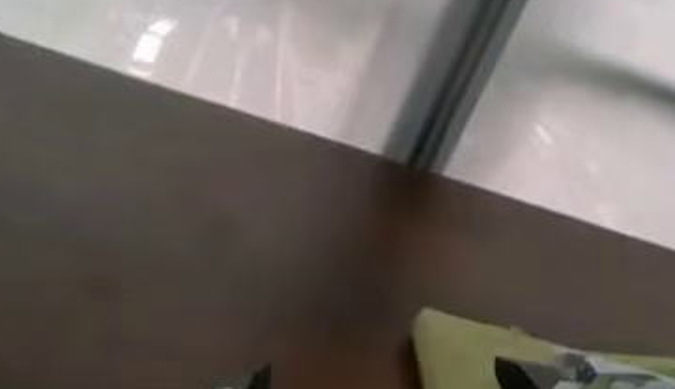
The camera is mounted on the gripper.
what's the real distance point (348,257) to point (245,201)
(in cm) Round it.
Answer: 9
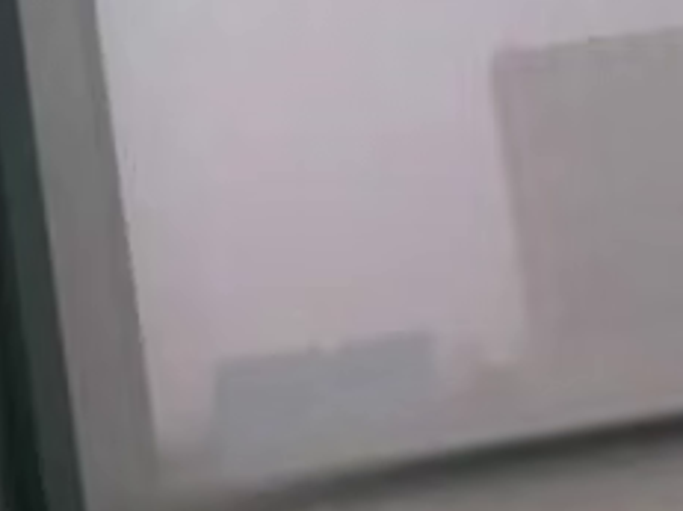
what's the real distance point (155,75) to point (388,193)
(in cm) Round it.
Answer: 24
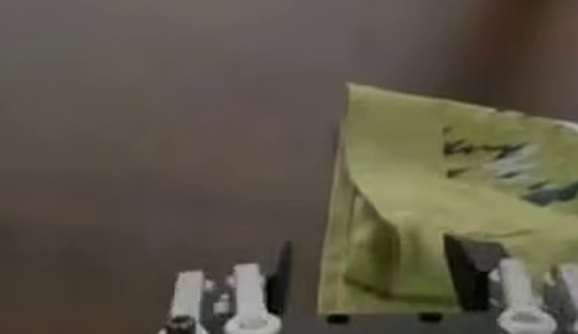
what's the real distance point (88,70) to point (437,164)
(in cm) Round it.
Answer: 19
